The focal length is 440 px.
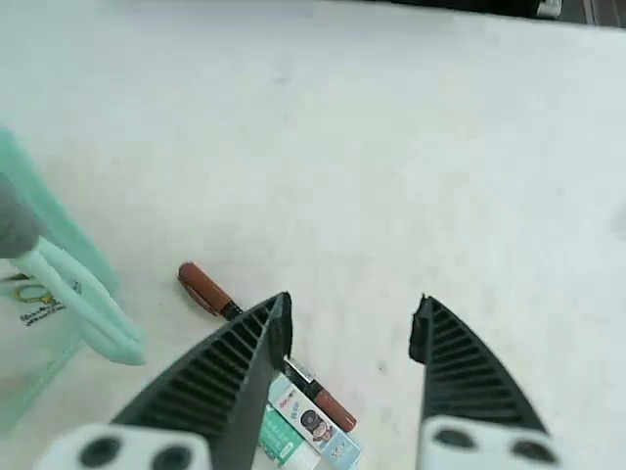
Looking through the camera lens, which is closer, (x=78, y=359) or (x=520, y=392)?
(x=520, y=392)

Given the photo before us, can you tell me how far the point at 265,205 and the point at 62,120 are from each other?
0.611 feet

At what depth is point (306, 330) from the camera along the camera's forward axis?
0.277m

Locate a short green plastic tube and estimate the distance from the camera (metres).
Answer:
(279, 442), 0.238 metres

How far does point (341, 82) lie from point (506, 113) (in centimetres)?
13.4

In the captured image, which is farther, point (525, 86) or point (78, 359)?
point (525, 86)

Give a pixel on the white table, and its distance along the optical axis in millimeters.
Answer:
(440, 147), 338 millimeters

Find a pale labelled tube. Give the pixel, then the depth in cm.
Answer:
[318, 424], 24.5 cm

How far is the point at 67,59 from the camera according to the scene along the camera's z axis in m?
0.387

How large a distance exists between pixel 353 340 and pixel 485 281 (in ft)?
0.314

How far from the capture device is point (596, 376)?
0.861 feet

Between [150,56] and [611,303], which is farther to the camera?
[150,56]

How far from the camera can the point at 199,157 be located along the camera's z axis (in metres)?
0.338

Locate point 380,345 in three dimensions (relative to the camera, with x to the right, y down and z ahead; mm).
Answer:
(36, 68, 272)

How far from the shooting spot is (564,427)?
25.1 centimetres

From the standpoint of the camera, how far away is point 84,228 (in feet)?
1.025

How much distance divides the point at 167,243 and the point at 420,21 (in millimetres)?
295

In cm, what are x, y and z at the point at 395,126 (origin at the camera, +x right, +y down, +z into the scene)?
(5.8, -8.5, 34.7)

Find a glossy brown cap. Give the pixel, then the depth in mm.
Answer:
(206,286), 278 mm

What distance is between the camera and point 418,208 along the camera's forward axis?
1.032 feet

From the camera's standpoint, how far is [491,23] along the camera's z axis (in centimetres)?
39.9
